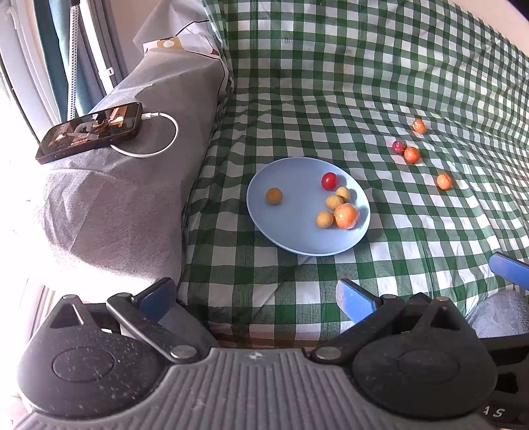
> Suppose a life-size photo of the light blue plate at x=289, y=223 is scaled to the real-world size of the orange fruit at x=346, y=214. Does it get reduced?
yes
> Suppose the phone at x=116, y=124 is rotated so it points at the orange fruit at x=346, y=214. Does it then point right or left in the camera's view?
right
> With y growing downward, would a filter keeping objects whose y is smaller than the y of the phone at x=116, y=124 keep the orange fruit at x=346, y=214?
no
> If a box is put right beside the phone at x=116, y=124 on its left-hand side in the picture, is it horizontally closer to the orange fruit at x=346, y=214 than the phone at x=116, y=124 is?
no
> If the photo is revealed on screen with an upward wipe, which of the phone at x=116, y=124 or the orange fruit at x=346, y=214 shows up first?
the orange fruit
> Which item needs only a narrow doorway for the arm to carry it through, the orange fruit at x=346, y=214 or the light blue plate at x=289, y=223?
the orange fruit
